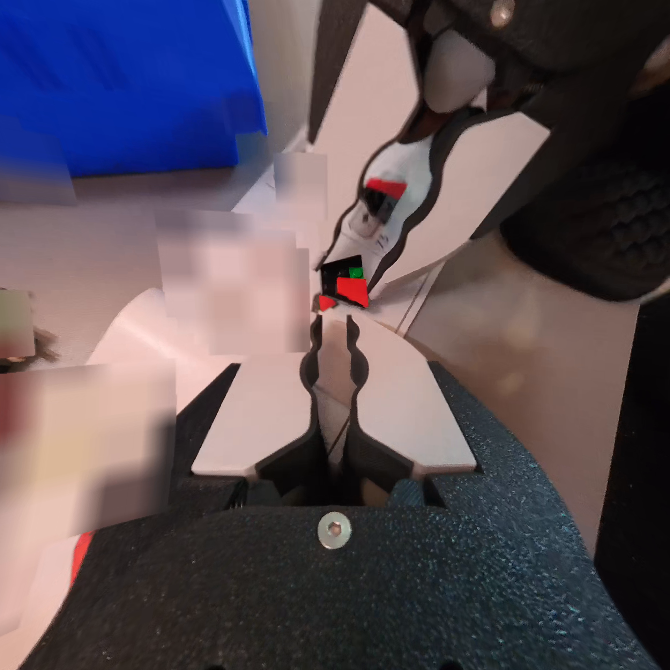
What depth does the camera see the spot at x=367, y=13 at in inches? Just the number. 3.3
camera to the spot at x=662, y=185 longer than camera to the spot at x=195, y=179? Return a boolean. True
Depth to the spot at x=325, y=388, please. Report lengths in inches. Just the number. 6.1
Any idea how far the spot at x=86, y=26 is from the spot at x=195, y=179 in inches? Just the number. 3.0
